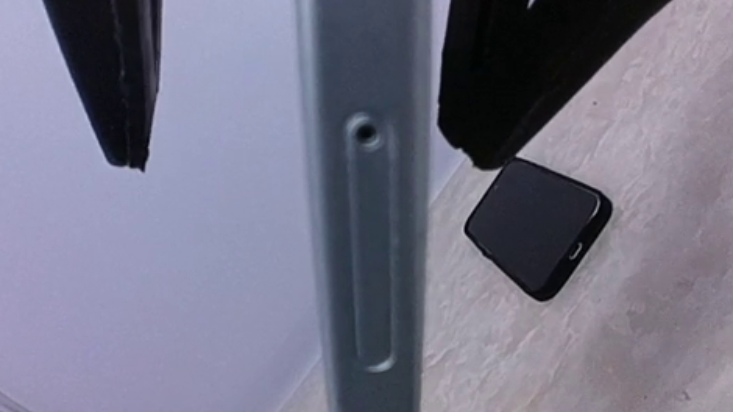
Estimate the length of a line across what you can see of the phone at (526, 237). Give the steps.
Real size ≈ 7.4 cm
Edges: (503, 271), (567, 178)
Size in pixels = √((567 − 503)² + (271 − 178)²) = 113 px
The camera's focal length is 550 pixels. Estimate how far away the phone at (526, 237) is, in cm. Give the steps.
Distance = focal length × real size ÷ size in pixels = 550 × 7.4 ÷ 113 = 36.0 cm
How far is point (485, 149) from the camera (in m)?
0.085
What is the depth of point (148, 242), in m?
0.599
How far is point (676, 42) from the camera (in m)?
0.330
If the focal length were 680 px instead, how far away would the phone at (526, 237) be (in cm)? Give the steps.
Distance = focal length × real size ÷ size in pixels = 680 × 7.4 ÷ 113 = 44.5 cm
